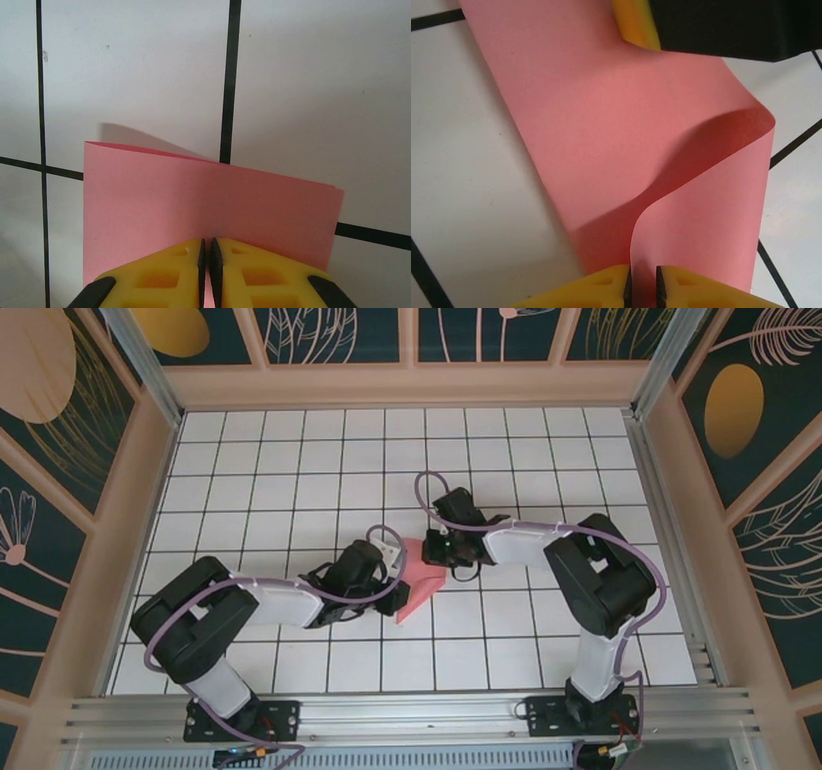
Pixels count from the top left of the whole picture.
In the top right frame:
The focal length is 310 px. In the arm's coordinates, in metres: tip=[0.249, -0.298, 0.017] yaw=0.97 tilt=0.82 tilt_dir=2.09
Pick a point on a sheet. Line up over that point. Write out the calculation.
Sheet: pixel (627, 135)
Spot straight below the gripper: (646, 278)
Offset right in the picture ~ -0.004 m
Offset up in the picture ~ 0.048 m
Picture right, in the arm's axes = (cos(yaw), sin(yaw)) = (cos(0.97), sin(0.97)) = (0.565, 0.825)
Picture up, in the arm's axes = (-sin(yaw), cos(yaw)) = (-0.825, 0.565)
Move = offset right * picture right + offset up * picture up = -0.004 * (0.565, 0.825) + 0.048 * (-0.825, 0.565) = (-0.042, 0.024) m
Target = tip + move = (0.249, -0.298) + (-0.042, 0.024) = (0.207, -0.274) m
Distance to move = sqrt((-0.042)**2 + 0.024**2) = 0.048 m
Lined up already (within 0.02 m)? 0.048 >= 0.02, so no
